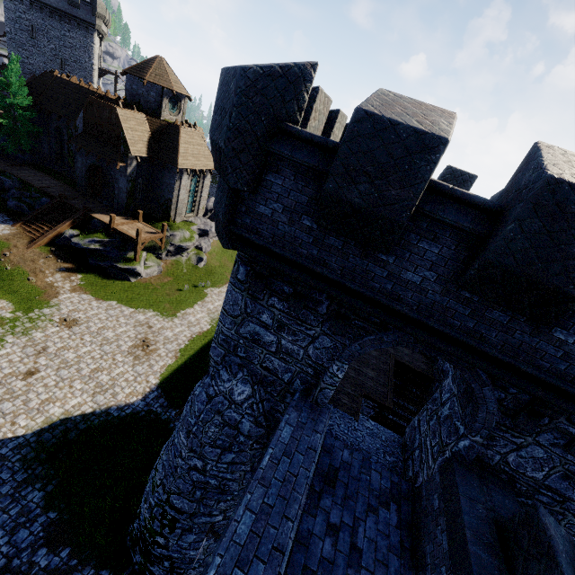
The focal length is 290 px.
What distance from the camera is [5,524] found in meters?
11.3

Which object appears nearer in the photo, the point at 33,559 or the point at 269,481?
the point at 269,481

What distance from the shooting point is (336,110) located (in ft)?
28.8

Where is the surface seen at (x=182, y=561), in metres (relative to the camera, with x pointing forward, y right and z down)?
(10.31, -3.75, 9.85)

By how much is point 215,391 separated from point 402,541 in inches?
213

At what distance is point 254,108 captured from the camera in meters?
4.68

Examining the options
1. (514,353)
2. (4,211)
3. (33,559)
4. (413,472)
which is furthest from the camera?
(4,211)

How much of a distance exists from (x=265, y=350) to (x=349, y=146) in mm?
5056

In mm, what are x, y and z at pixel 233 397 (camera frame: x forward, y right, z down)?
(7688, -1453, 2943)

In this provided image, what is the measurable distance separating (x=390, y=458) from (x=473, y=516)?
3.20m

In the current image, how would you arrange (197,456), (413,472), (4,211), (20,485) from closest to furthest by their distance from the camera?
(413,472)
(197,456)
(20,485)
(4,211)

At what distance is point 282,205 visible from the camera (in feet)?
17.7

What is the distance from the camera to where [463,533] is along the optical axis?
501 cm

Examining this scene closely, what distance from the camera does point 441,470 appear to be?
6.43 m

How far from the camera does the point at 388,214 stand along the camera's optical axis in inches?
170

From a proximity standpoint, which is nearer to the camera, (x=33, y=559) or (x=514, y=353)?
(x=514, y=353)

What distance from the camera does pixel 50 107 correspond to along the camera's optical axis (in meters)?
30.1

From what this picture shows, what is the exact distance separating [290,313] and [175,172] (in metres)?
26.6

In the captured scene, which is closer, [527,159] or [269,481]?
[527,159]

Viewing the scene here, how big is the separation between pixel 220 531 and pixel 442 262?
1173 centimetres

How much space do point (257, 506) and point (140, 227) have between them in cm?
2501

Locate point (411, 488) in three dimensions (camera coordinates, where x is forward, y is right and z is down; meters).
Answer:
(7.20, 3.10, 5.03)

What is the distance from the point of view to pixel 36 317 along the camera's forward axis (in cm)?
1952
